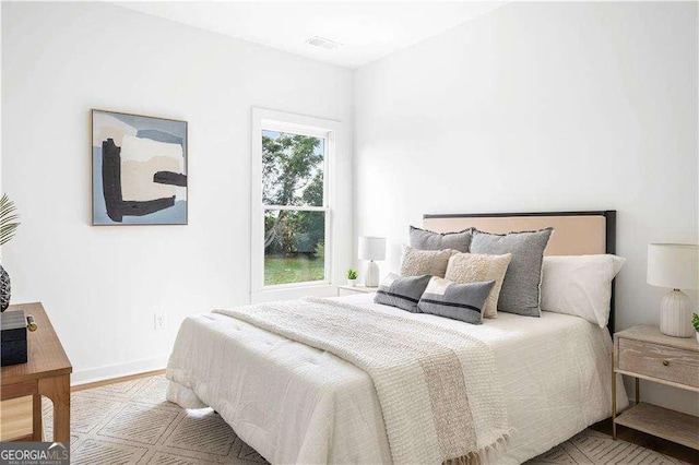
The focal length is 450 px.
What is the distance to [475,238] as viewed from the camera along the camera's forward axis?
3010mm

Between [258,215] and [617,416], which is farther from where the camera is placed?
[258,215]

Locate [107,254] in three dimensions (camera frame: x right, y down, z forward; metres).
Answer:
(-1.79, 0.17, 3.34)

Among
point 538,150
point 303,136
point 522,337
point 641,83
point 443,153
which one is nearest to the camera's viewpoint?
point 522,337

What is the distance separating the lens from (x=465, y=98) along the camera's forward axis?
363cm

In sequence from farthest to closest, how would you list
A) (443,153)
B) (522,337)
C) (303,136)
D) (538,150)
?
1. (303,136)
2. (443,153)
3. (538,150)
4. (522,337)

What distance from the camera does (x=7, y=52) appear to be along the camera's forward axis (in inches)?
117

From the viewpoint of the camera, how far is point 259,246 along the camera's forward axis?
4121 mm

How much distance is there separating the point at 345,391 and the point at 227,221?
264 cm

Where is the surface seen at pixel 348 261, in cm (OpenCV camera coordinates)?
(-1, 30, 473)

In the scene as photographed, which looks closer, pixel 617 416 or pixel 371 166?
pixel 617 416

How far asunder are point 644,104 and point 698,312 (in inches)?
47.5

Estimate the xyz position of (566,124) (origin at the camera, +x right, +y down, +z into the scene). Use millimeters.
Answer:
(1433, -711, 2988)

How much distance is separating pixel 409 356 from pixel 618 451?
138cm

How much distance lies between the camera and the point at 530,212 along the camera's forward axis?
10.4 feet

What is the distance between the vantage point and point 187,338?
2.59 meters

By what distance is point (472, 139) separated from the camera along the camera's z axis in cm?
358

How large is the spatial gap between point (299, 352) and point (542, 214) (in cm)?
197

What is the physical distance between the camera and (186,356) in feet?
8.45

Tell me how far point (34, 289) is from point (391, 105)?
3228 mm

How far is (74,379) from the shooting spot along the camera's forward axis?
3.21m

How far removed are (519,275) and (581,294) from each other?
1.14 feet

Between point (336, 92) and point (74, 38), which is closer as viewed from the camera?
point (74, 38)
